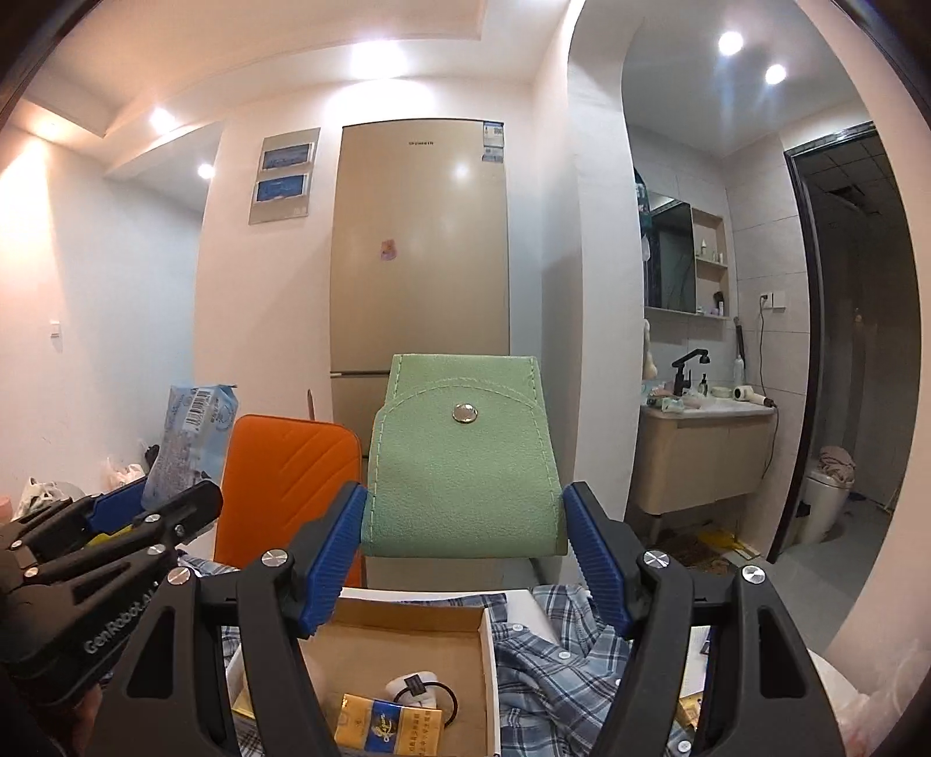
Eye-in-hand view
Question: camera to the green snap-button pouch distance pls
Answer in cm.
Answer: Its depth is about 12.5 centimetres.

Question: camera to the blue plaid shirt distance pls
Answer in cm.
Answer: Its depth is about 25.2 centimetres.

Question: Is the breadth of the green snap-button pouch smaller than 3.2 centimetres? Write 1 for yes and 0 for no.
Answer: 0

